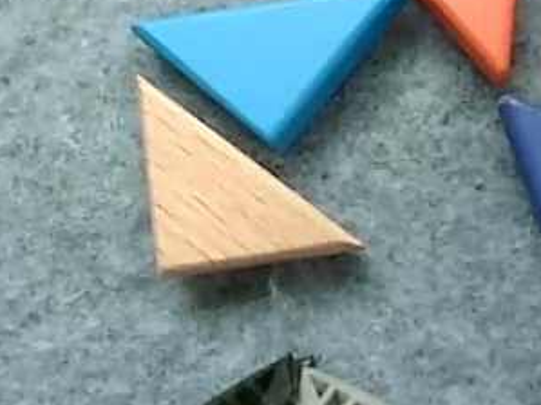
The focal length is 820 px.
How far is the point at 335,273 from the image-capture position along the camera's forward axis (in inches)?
5.47

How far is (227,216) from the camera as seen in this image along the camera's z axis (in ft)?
0.443

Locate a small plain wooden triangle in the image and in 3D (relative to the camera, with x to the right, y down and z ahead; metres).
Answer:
(214, 188), at (-0.009, -0.002, 0.136)

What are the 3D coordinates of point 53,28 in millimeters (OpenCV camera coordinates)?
(-40, -32, 159)

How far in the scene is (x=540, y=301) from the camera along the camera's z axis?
0.130 m

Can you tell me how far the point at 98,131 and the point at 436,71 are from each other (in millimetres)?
62

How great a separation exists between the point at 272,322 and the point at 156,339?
0.021m

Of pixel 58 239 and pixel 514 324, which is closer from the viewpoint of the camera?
pixel 514 324

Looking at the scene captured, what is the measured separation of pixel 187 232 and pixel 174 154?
13 millimetres

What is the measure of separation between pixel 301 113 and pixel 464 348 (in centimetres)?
4.7

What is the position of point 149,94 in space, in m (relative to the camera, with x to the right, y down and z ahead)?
(-0.020, -0.018, 0.141)

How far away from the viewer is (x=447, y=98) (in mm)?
139

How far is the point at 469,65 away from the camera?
0.139 m

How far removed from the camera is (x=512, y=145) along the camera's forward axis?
12.8cm

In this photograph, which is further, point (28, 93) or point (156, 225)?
point (28, 93)

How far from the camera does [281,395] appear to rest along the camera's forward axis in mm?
120

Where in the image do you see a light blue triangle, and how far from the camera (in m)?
(274,55), 0.138 m

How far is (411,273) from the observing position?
0.136 meters
